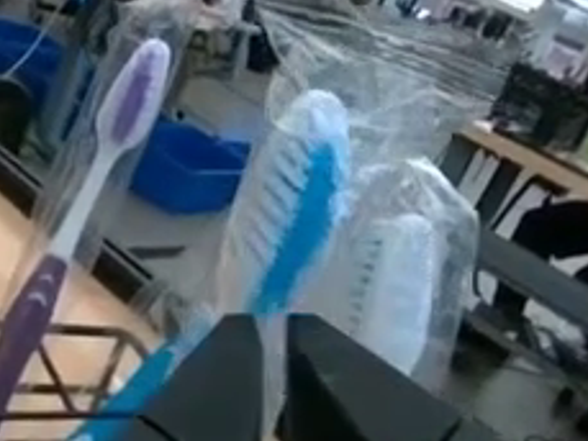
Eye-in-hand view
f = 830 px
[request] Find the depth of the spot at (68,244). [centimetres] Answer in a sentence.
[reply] Seen from the camera, the spot at (68,244) lies at a depth of 22.1 cm.
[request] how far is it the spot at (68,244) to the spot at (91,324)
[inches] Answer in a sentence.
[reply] The spot at (68,244) and the spot at (91,324) are 9.6 in apart.
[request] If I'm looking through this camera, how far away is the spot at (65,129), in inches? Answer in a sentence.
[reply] The spot at (65,129) appears at a camera distance of 121.7 in.
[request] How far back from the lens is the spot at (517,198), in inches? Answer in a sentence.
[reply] The spot at (517,198) appears at a camera distance of 119.2 in.
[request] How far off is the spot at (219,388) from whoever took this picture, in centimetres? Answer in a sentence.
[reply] From the viewpoint of this photo, the spot at (219,388) is 8.1 cm away.
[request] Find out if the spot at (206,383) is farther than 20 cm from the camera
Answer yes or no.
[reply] no
